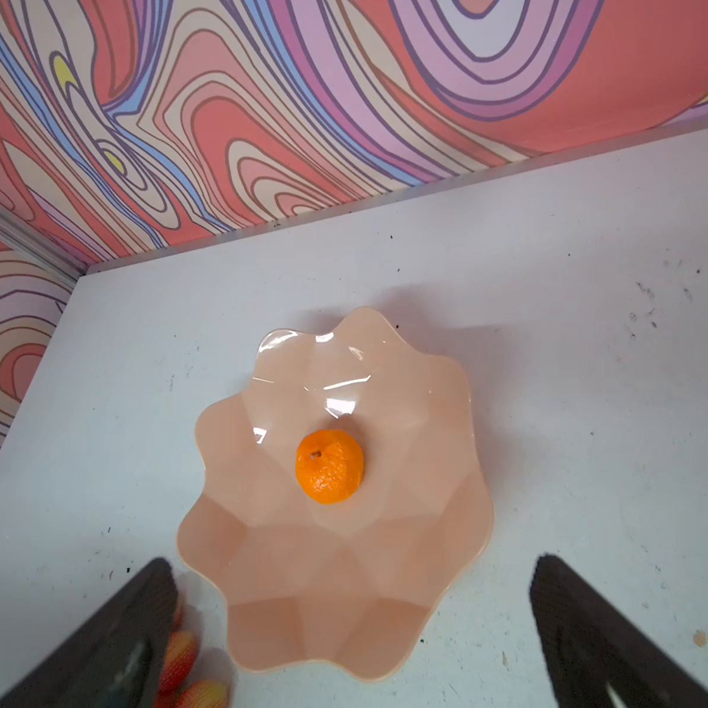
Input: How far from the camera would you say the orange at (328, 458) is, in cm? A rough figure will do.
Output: 32 centimeters
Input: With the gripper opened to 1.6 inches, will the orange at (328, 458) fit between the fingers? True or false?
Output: false
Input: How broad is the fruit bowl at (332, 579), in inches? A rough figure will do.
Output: 10 inches
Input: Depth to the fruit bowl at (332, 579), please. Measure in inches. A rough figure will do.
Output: 12 inches
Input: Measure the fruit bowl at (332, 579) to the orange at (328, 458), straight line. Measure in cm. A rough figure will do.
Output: 8 centimeters
